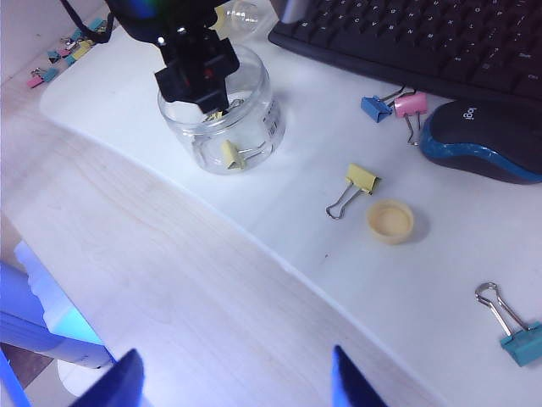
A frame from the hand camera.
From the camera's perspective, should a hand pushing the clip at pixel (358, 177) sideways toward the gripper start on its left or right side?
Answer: Right
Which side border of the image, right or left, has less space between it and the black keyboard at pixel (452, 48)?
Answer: Right
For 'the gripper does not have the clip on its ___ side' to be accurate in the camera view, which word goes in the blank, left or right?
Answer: Left
